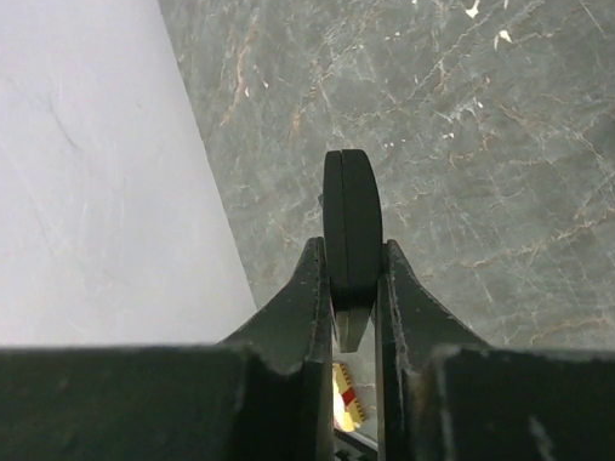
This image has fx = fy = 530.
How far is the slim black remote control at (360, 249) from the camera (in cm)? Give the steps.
Real size ≈ 1.3 cm
Endpoints: (325, 252), (383, 248)
Size in the image = √((383 − 325)² + (252 − 248)²) = 58 px
Distance from the camera = focal length × real size ÷ size in the image = 530 × 1.3 ÷ 58 = 11.9 cm
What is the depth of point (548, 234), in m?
0.288
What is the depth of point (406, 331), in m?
0.083
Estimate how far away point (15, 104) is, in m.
0.650
